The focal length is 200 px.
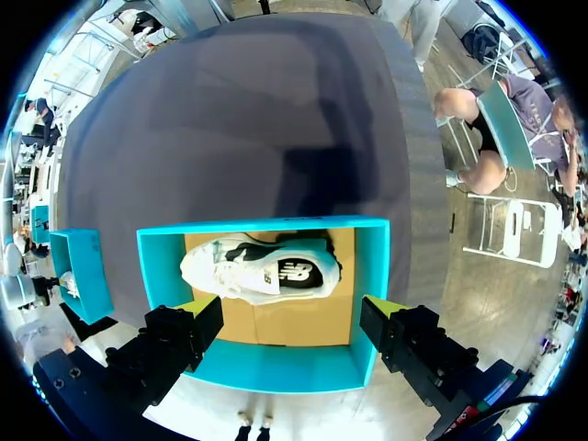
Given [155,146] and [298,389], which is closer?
[298,389]

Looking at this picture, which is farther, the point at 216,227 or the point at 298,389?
the point at 298,389

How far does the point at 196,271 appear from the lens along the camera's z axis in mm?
298

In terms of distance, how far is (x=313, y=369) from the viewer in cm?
30.3

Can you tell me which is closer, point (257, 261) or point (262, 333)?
point (257, 261)

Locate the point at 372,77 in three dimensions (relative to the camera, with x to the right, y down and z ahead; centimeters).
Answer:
(18.7, -34.5, 33.0)

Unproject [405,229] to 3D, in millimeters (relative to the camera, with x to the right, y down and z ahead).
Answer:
(232, 9, 352)

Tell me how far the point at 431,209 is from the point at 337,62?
40.3cm

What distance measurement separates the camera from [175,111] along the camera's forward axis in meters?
0.361

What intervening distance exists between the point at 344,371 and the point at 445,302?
140.1 centimetres

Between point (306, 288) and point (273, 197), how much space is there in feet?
0.572

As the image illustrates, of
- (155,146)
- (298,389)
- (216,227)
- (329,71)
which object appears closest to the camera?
(216,227)

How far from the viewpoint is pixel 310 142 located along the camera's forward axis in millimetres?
351

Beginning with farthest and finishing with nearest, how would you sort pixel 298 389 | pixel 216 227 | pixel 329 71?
pixel 329 71
pixel 298 389
pixel 216 227

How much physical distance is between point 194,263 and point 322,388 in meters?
0.317

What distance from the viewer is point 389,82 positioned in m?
0.328

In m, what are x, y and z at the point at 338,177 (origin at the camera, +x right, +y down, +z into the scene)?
(0.086, -0.089, 0.353)

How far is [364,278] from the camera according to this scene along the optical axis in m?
0.300

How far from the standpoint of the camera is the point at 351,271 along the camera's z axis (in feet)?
1.185

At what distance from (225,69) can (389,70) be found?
1.340 ft

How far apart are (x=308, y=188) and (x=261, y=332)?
32.1 cm

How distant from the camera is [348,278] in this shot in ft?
1.189

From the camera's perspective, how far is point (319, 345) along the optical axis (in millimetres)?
374
